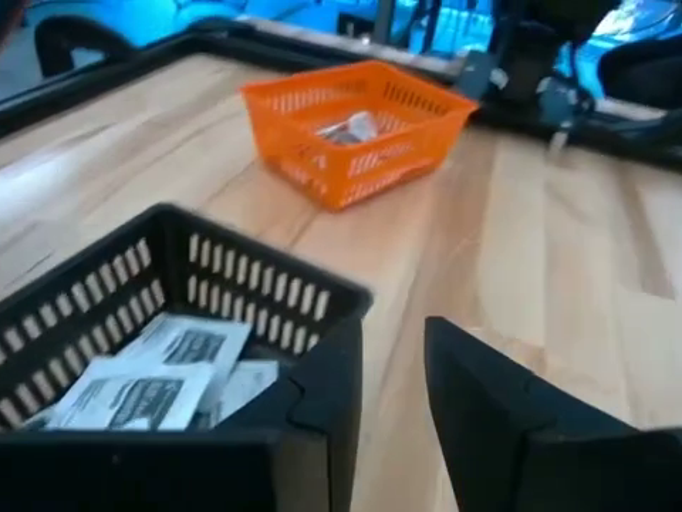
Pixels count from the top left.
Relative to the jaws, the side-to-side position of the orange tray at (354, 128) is 1.1 cm left.
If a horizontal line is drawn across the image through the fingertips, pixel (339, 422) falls below it.
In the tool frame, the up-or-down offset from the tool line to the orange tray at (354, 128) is 2.8 cm up.
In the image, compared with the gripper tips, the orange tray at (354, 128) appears higher.
